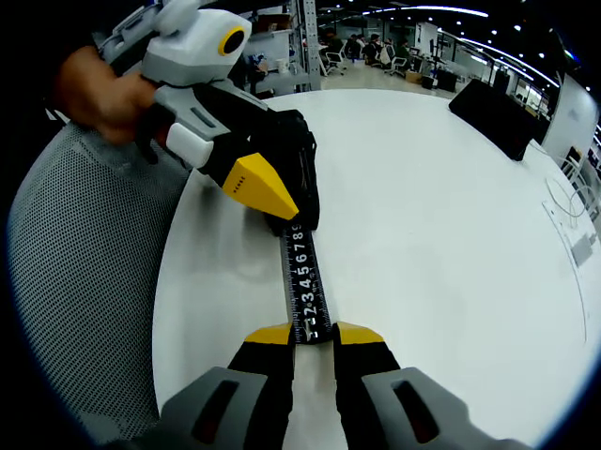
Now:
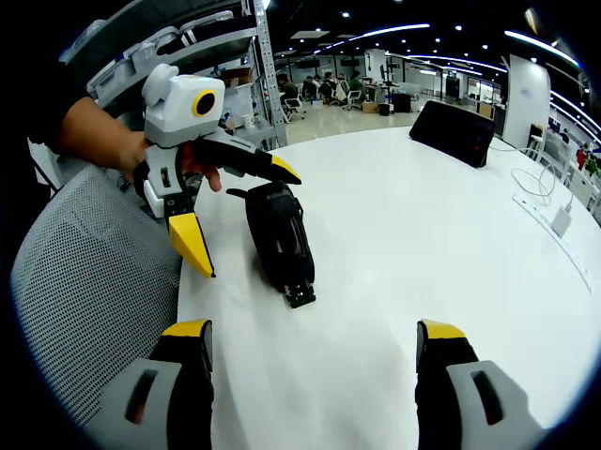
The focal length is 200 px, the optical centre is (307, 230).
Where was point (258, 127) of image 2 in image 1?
[293, 72]
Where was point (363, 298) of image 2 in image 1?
[367, 257]
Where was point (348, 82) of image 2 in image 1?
[395, 48]
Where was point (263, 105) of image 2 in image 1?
[301, 53]
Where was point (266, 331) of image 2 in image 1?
[253, 272]
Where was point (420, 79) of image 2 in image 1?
[469, 63]
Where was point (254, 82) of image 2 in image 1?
[294, 30]
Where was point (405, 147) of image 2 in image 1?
[443, 118]
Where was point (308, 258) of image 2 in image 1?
[314, 200]
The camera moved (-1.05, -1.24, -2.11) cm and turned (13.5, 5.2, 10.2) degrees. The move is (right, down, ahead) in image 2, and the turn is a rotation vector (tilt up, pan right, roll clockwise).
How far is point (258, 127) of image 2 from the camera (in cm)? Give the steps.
In image 1: (293, 72)
Lens distortion: too large to triangulate
Depth ≈ 96.3 cm
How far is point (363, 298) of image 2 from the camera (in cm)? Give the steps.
In image 1: (367, 257)
Lens distortion: small
Without the rotation = (367, 257) rotated by (-13.5, -5.2, -10.2) degrees = (359, 296)
Shift in x = 359 − 363 = -4 px, too small to triangulate
Depth ≈ 17.0 cm
